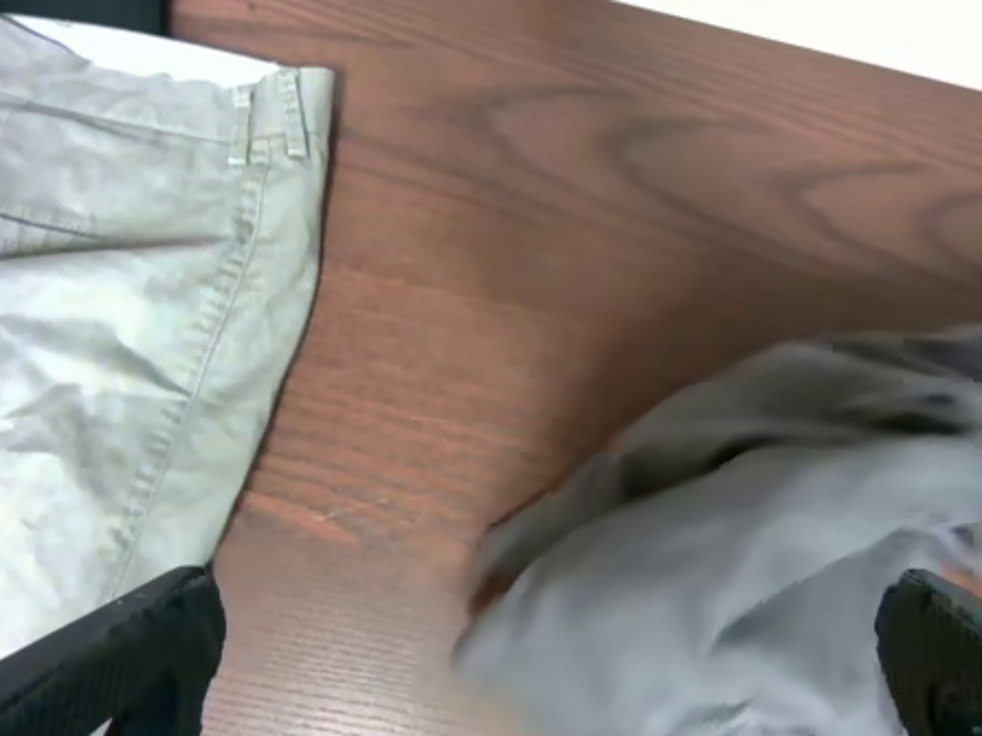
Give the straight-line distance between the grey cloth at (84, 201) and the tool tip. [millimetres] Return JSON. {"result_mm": 369}
